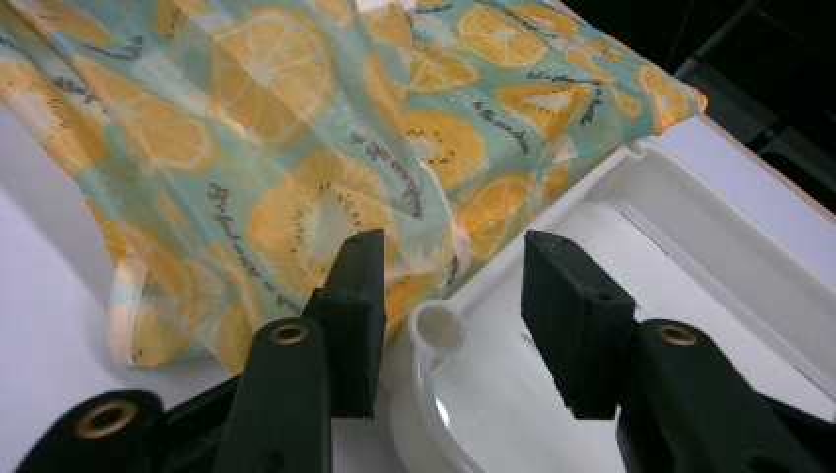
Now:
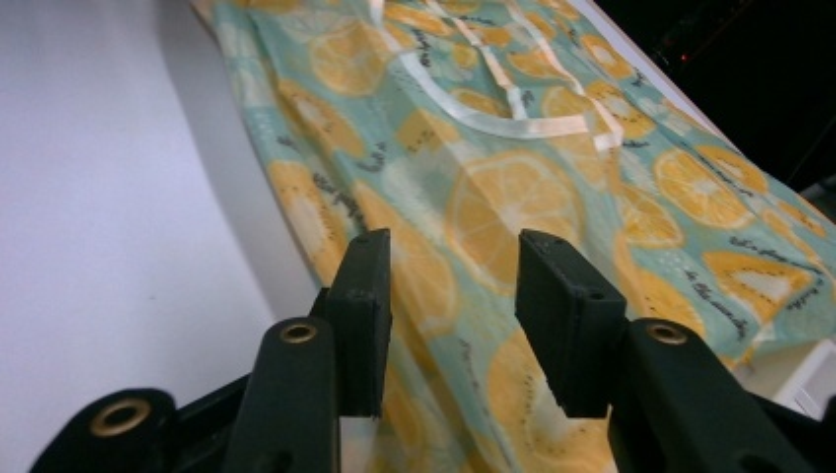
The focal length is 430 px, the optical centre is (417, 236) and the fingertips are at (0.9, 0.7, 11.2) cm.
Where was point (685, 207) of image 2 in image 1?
[486, 55]
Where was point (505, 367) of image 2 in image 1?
[273, 208]
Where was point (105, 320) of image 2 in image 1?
out of view
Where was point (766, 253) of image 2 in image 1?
[558, 79]
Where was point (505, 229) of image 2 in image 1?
[257, 84]
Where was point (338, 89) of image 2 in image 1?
out of view
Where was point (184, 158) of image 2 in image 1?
out of view
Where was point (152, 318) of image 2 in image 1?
out of view
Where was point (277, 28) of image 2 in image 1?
out of view
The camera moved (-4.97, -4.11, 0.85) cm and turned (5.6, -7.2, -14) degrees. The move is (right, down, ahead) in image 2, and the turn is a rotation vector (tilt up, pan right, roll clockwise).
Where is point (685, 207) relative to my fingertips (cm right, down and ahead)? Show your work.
In image 1: (486, 55)
Lens distortion: small
Without the rotation = (486, 55) rotated by (-5.6, 7.2, 14) degrees = (576, 125)
Disparity in x = 576 - 685 = -109 px
Pixels from centre = 576 - 417 = 159 px
Depth = (focal length * move right - pixels from centre * move ahead) / disparity = (430 * (-4.97) - 159 * 0.85) / (-109) = (-2137.1 - 135.15) / (-109) = -2272.25 / (-109) = 20.8 cm
Right of the camera = (x - centre x) * depth / focal length = (685 - 417) * 20.8 / 430 = 13.0 cm
Down from the camera = (y - centre y) * depth / focal length = (207 - 236) * 20.8 / 430 = -1.4 cm
From the fingertips = (right, down, depth) - fingertips = (13.0, -1.4, 20.8) - (0.9, 0.7, 11.2) = (12.1, -2.1, 9.6) cm
If I closed now, would that point be between the fingertips? no
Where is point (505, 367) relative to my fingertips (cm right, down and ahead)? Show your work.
In image 1: (273, 208)
Lens distortion: small
Without the rotation = (273, 208) rotated by (-5.6, 7.2, 14) degrees = (337, 224)
Disparity in x = 337 - 505 = -168 px
Pixels from centre = 337 - 417 = -80 px
Depth = (focal length * move right - pixels from centre * move ahead) / disparity = (430 * (-4.97) - (-80) * 0.85) / (-168) = (-2137.1 - (-68)) / (-168) = -2069.1 / (-168) = 12.3 cm
Right of the camera = (x - centre x) * depth / focal length = (505 - 417) * 12.3 / 430 = 2.5 cm
Down from the camera = (y - centre y) * depth / focal length = (367 - 236) * 12.3 / 430 = 3.7 cm
From the fingertips = (right, down, depth) - fingertips = (2.5, 3.7, 12.3) - (0.9, 0.7, 11.2) = (1.6, 3.0, 1.1) cm
If I closed now, would that point be between the fingertips? no
